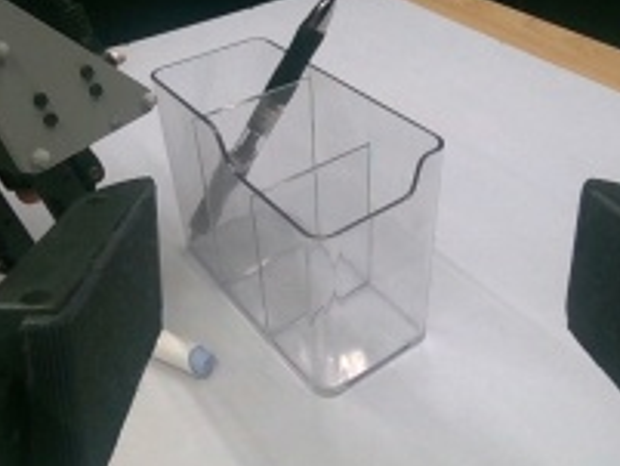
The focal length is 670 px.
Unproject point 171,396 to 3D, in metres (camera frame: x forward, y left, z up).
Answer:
(0.286, 0.058, -0.068)

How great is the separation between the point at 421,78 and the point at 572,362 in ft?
0.878

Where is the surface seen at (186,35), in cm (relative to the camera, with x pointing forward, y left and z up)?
(57.1, 10.8, 17.2)

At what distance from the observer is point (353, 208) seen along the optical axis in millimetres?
291

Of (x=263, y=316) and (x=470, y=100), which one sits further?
(x=470, y=100)

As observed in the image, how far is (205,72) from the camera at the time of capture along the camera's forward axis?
30.9 cm

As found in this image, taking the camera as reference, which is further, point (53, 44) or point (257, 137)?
point (257, 137)

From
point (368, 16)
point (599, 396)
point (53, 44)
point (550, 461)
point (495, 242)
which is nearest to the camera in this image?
point (53, 44)

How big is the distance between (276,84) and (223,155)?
0.055 meters

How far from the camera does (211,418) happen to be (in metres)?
0.277

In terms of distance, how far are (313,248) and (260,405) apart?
86 millimetres

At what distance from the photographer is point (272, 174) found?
0.314m

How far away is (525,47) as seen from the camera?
57.3 centimetres

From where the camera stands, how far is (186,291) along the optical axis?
0.334m

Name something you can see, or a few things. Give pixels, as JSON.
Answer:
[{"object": "holder", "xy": [303, 217]}]

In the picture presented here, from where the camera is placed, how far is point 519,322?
0.310 meters

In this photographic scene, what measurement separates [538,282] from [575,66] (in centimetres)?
28.7

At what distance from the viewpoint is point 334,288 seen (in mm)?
242
